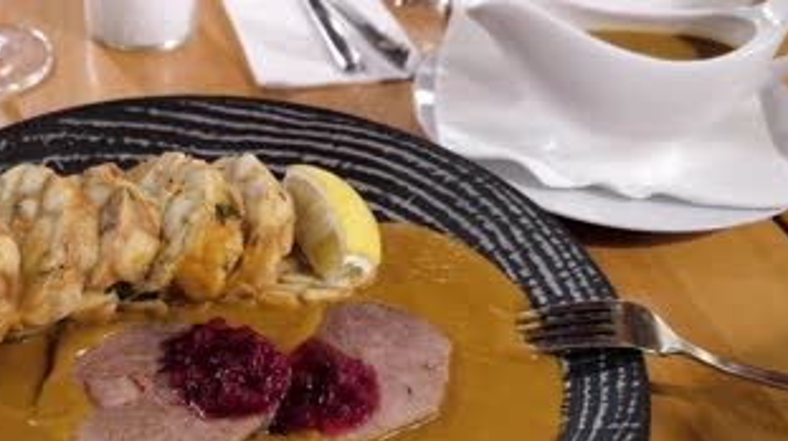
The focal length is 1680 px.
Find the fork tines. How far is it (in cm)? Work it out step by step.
Location: (571, 325)
Opposite edges: (515, 328), (619, 323)
Size in the image = √((619 - 515)² + (328 - 323)²) = 104 px
True size ≈ 3.9 cm
Distance = focal length × true size / size in the image = 1680 × 3.9 / 104 = 63.0 cm
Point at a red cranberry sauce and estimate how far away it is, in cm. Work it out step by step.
Location: (226, 371)
Opposite edges: (165, 353), (287, 386)
Size in the image = √((287 - 165)² + (386 - 353)²) = 126 px
True size ≈ 4.6 cm
Distance = focal length × true size / size in the image = 1680 × 4.6 / 126 = 61.3 cm
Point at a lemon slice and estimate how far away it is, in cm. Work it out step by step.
Location: (333, 226)
Opposite edges: (300, 166), (363, 282)
Size in the image = √((363 - 300)² + (282 - 166)²) = 132 px
True size ≈ 5.2 cm
Distance = focal length × true size / size in the image = 1680 × 5.2 / 132 = 66.2 cm
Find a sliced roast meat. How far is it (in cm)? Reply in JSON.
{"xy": [145, 404], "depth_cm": 60.7}
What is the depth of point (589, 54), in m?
0.67
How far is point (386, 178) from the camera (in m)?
0.70
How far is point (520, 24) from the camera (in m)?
0.67
